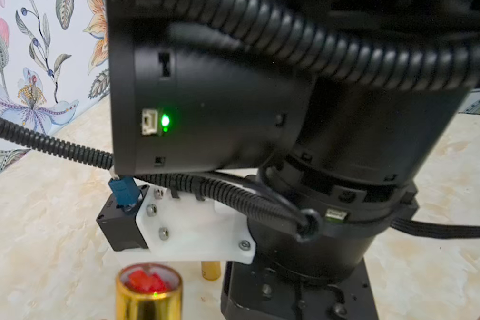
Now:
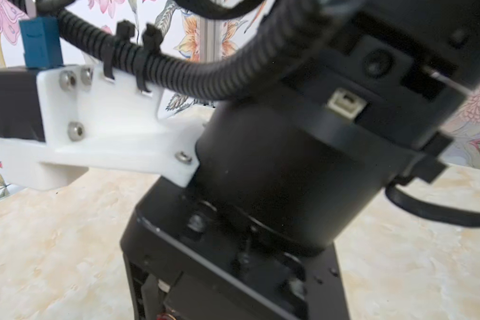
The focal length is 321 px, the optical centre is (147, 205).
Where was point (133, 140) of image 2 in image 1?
moved
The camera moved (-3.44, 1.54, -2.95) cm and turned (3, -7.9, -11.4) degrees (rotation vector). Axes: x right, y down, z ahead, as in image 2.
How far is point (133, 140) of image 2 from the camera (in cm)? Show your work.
Same point in image 1: it moved, so can't triangulate
Depth ≈ 11.3 cm
